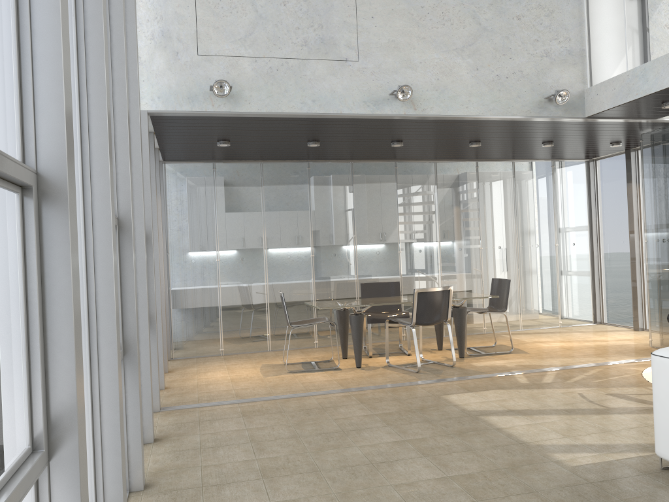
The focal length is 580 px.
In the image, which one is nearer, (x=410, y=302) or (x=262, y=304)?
(x=410, y=302)

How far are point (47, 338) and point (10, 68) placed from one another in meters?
0.74

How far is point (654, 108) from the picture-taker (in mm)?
6003

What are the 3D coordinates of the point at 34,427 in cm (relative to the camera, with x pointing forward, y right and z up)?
(157, -81, -48)

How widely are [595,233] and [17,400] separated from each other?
9493 mm

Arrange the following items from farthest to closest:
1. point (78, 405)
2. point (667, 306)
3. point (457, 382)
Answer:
point (667, 306) → point (457, 382) → point (78, 405)

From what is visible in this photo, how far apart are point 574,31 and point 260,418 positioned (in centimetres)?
516

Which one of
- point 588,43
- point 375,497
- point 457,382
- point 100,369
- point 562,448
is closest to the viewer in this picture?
point 100,369

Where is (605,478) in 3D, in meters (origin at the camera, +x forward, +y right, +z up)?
(3.29, 1.54, -1.29)

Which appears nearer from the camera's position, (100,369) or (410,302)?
(100,369)

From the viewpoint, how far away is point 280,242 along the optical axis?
8252 mm

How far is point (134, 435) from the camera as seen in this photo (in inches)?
134

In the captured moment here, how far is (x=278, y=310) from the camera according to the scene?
8.24 metres

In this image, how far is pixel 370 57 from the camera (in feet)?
18.7

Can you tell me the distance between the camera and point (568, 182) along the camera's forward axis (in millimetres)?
9370

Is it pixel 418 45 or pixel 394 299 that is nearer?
pixel 418 45

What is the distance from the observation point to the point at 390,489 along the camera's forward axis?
3.27 m

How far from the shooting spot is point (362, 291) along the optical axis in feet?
26.0

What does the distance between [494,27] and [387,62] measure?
127 cm

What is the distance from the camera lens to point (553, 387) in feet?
17.8

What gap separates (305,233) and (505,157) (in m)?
3.28

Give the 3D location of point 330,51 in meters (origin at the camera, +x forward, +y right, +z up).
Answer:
(5.61, -0.03, 1.93)

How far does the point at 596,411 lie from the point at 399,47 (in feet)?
12.4
